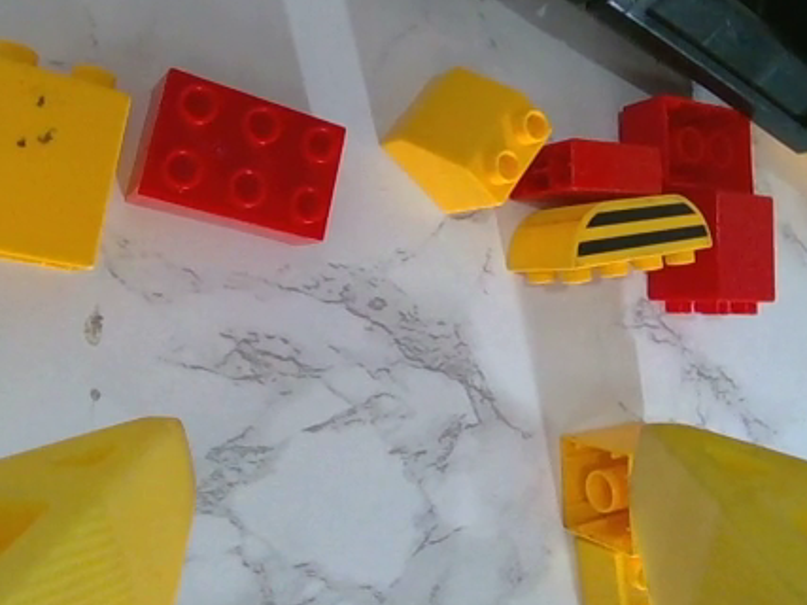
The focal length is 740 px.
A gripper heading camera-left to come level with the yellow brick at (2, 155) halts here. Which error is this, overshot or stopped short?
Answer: Stopped short
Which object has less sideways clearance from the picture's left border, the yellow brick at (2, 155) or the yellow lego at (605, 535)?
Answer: The yellow brick
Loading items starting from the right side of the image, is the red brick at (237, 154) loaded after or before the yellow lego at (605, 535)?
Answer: After
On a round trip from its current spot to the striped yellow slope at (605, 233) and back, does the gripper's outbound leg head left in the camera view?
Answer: No
